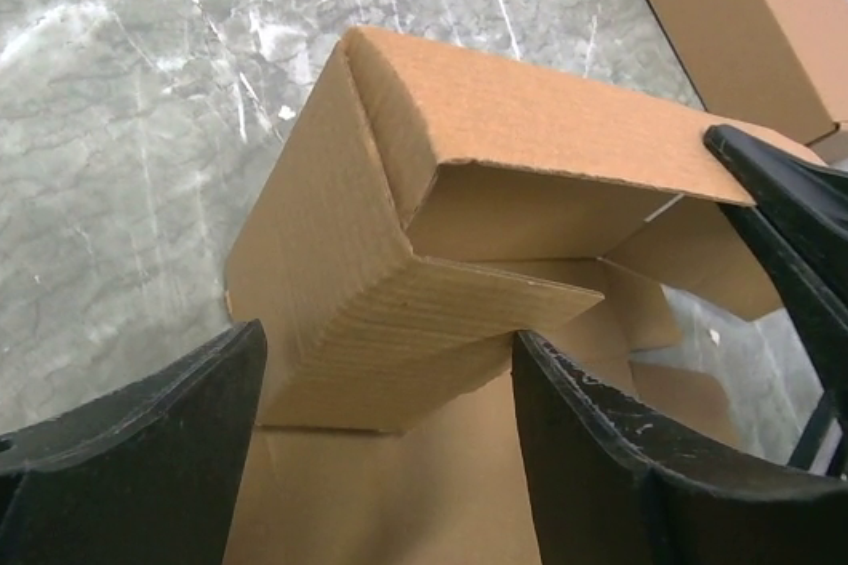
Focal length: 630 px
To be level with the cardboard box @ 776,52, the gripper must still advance 26.8 centimetres.
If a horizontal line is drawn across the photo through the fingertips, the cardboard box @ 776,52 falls above it.
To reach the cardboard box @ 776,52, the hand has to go right.
